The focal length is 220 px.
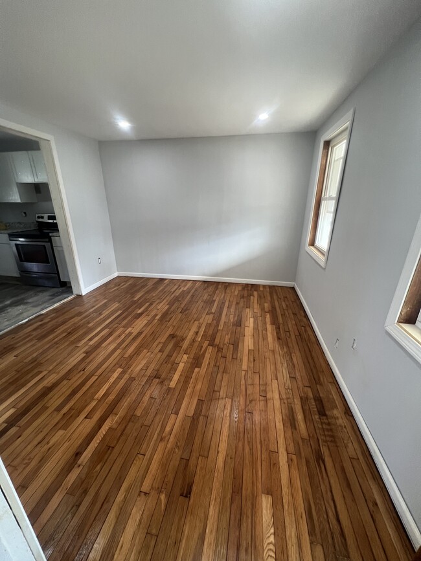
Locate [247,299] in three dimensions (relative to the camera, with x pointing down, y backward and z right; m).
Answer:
(0.32, -3.52, 0.61)

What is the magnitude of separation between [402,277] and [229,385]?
1.48m

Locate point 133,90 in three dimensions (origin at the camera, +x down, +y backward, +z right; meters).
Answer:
(-1.79, -2.02, -0.73)

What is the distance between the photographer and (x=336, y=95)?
2.11 meters

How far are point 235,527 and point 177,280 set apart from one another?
364cm

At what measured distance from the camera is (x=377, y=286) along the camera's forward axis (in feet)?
4.85

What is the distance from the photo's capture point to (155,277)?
4.54m

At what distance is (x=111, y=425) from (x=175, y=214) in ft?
11.1

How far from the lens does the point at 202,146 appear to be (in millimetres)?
3619

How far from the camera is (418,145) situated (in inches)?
47.2

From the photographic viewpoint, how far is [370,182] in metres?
1.64

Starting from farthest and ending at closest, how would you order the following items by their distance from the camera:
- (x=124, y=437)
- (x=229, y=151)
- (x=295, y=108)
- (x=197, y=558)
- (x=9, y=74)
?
1. (x=229, y=151)
2. (x=295, y=108)
3. (x=9, y=74)
4. (x=124, y=437)
5. (x=197, y=558)

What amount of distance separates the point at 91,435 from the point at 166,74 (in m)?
2.84

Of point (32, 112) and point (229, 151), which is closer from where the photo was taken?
point (32, 112)

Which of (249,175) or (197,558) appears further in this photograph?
(249,175)

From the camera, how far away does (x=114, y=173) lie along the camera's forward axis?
3984 mm

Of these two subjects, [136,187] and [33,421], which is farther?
[136,187]

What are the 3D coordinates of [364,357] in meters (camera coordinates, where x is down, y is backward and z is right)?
(0.56, -1.56, 1.12)

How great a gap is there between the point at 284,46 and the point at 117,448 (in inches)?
115

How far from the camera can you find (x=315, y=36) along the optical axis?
1.37 metres

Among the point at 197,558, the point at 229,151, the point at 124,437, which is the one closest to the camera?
the point at 197,558

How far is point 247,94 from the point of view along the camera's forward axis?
212cm

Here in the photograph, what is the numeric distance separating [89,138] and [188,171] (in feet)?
5.71
